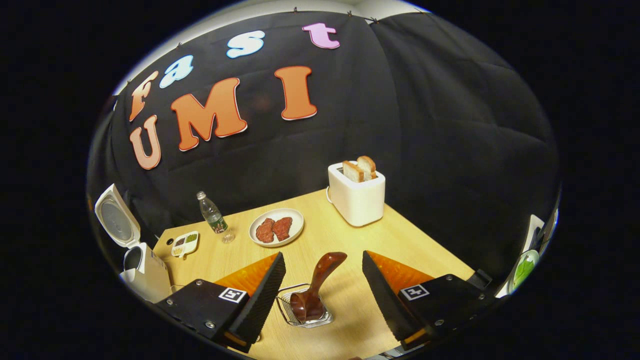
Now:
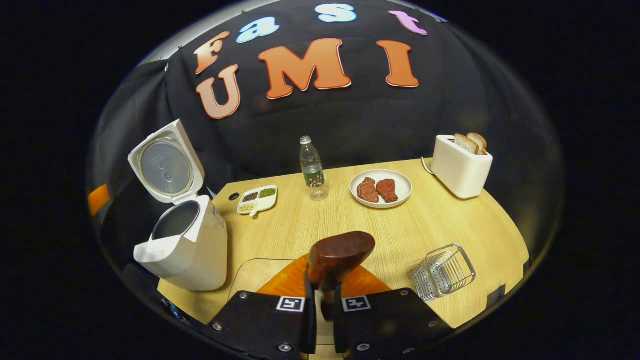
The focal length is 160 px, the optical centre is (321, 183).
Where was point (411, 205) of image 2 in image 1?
[302, 240]
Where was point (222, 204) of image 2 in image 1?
[161, 248]
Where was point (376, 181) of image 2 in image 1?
[274, 220]
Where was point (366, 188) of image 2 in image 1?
[263, 229]
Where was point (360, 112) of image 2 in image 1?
[258, 153]
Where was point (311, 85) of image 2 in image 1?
[213, 134]
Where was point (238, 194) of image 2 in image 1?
[172, 239]
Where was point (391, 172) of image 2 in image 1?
[288, 210]
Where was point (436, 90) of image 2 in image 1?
[337, 114]
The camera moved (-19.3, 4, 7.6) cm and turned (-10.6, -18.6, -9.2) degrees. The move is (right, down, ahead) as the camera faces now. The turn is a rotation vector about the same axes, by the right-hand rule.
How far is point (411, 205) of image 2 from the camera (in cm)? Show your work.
Match in image 1: (302, 240)
Lens distortion: too large to triangulate
Depth by eye ≈ 42.1 cm
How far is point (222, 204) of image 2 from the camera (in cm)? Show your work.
Match in image 1: (161, 248)
Lens distortion: too large to triangulate
Depth by eye ≈ 62.7 cm
